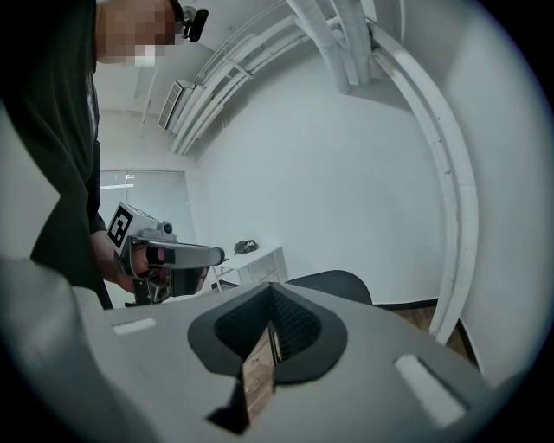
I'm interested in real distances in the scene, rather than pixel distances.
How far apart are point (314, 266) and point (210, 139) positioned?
105.68 inches

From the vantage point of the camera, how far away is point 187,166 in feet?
7.448

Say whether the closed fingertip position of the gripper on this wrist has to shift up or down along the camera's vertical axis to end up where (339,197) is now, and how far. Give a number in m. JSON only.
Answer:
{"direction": "up", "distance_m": 0.239}

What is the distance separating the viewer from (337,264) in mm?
1125

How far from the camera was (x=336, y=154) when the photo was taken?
1005 mm

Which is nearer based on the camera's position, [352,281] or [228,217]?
[352,281]

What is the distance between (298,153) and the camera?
1.206m

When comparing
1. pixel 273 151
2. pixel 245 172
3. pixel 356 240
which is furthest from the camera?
pixel 245 172

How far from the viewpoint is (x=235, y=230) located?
76.01 inches

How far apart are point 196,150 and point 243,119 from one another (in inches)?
60.67

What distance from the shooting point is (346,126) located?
0.905 meters

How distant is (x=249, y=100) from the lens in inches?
57.71

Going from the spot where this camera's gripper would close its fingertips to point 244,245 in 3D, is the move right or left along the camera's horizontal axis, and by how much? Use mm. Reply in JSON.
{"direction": "left", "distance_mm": 367}

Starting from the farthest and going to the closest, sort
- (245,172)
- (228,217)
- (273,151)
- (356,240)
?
1. (228,217)
2. (245,172)
3. (273,151)
4. (356,240)

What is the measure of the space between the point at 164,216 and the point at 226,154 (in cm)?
150.4

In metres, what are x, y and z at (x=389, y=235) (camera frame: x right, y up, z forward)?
(0.908, -0.130, 0.836)

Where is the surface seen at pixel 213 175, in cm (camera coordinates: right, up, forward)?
(-109.3, 78.4, 213.6)

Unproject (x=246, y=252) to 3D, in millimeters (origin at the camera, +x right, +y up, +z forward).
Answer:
(-334, -383, 1475)

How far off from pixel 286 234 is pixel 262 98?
1772 mm

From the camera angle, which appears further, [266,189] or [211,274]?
[211,274]

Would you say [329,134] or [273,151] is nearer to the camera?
[329,134]

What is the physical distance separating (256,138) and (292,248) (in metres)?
1.405

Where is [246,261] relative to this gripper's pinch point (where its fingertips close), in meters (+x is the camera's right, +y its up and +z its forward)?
(-0.256, -0.335, 1.044)

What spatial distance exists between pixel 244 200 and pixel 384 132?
5.484ft

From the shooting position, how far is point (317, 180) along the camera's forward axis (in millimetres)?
1141

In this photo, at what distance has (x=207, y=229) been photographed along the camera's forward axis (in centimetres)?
249.3

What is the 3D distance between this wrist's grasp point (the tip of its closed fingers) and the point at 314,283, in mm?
503
